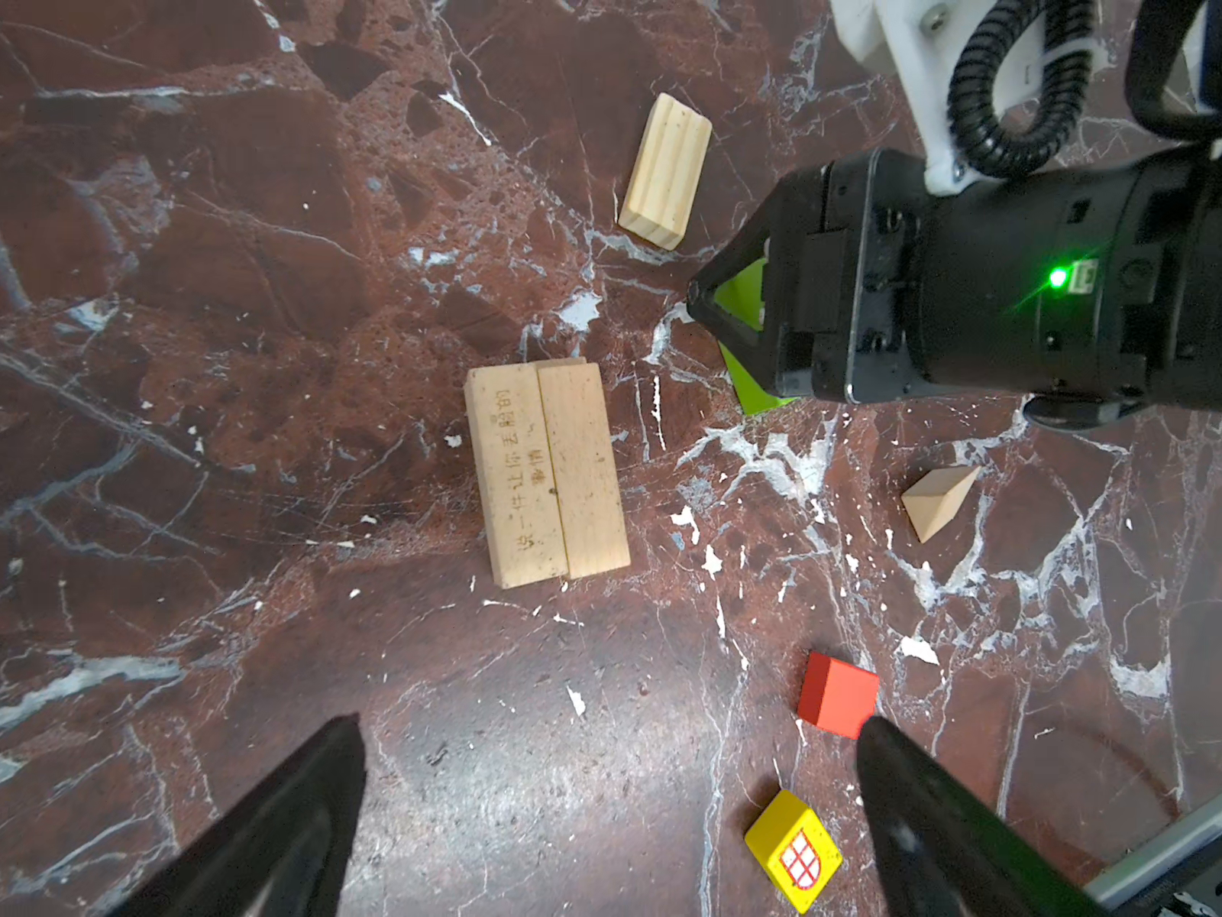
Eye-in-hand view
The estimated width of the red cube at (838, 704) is 4 cm.
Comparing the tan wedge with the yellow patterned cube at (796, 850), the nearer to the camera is the yellow patterned cube.
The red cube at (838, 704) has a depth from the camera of 24 cm.
